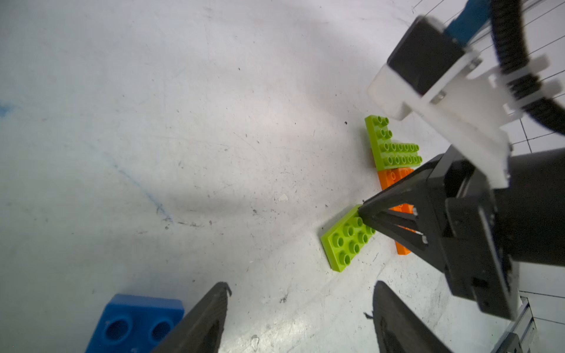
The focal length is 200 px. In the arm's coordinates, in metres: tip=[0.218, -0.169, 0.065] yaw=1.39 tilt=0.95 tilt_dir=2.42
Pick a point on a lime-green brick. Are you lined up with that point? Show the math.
Lime-green brick: at (344, 240)
Spot straight below the gripper: (247, 275)
Gap right in the picture ≈ 0.084 m
Gap up in the picture ≈ 0.021 m
Picture right, in the arm's axes = (cos(yaw), sin(yaw)) = (cos(1.39), sin(1.39)) = (0.180, 0.984)
Picture up, in the arm's axes = (-sin(yaw), cos(yaw)) = (-0.984, 0.180)
Move = gap right × picture right + gap up × picture up = 0.084 × (0.180, 0.984) + 0.021 × (-0.984, 0.180) = (-0.006, 0.086) m
New position = tip + move = (0.218, -0.169) + (-0.006, 0.086) = (0.212, -0.083) m
Distance to move = √((-0.006)² + 0.086²) = 0.086 m
Lined up (within 0.02 m)? 0.086 ≥ 0.02, so no
